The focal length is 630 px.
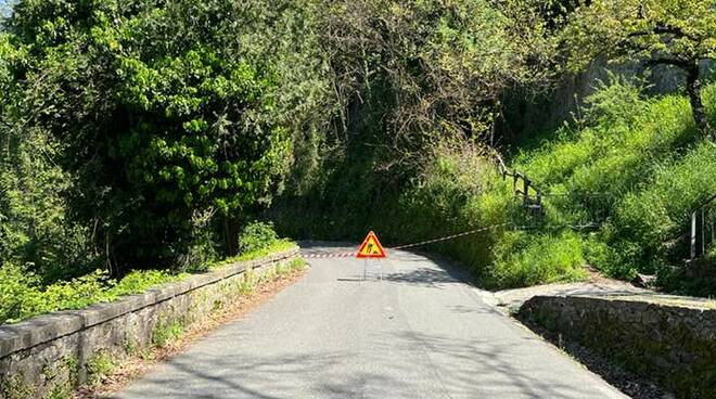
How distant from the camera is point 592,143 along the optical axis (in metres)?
23.8

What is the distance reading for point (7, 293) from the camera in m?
8.48

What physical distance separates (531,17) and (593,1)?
9452 mm

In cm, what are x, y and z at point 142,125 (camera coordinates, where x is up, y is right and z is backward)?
(144, -417, -1223)

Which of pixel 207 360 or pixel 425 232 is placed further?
pixel 425 232

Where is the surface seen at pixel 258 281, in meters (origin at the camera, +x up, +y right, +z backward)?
(-2.07, -2.51, -15.97)

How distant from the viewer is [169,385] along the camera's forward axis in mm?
6746

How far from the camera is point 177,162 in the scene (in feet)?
40.2

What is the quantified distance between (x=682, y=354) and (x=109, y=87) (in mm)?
11092

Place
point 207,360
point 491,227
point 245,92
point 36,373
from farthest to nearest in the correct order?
point 491,227, point 245,92, point 207,360, point 36,373

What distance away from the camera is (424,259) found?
24859 mm

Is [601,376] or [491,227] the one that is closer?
[601,376]

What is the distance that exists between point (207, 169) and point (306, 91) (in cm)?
524

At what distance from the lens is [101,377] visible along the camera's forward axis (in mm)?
6750

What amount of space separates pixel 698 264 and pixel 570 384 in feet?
21.2

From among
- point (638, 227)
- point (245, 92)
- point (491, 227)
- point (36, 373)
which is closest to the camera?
point (36, 373)

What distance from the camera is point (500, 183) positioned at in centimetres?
2369

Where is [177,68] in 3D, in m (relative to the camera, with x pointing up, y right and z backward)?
(2.50, -3.45, -12.08)

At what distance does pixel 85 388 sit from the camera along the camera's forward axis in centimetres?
641

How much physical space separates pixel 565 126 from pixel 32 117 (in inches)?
907

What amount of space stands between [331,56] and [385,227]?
9.39m

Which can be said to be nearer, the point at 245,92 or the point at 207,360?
the point at 207,360

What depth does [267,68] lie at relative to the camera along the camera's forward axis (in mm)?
13828
